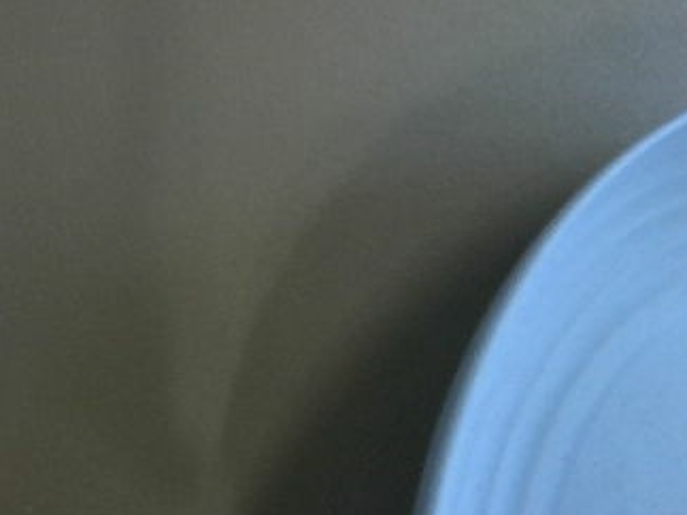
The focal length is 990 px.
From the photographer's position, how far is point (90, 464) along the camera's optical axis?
0.186 metres

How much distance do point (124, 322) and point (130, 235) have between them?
1.7 centimetres

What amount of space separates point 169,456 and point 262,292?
1.43 inches

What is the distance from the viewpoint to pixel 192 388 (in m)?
0.192

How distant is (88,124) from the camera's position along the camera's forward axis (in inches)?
7.28

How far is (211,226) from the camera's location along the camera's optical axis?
0.633 ft

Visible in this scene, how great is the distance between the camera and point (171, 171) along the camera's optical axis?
190 mm

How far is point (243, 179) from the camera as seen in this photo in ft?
0.640

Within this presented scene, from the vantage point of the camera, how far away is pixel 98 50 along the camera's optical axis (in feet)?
0.608

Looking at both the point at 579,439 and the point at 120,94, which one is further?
the point at 579,439

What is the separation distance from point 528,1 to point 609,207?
0.051m

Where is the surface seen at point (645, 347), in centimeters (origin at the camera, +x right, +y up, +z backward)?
(6.5, -1.9, -21.3)

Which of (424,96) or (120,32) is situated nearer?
(120,32)

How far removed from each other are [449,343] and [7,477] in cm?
9.2

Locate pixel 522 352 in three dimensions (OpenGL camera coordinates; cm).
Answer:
(3.6, -1.9, -19.8)

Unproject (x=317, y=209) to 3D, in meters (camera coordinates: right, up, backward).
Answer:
(-0.005, 0.010, -0.200)

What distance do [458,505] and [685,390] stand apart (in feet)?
0.200

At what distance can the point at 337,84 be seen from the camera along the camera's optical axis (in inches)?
7.93

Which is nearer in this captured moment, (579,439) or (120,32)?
(120,32)

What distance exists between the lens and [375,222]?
0.204 meters

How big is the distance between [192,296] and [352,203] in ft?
0.124
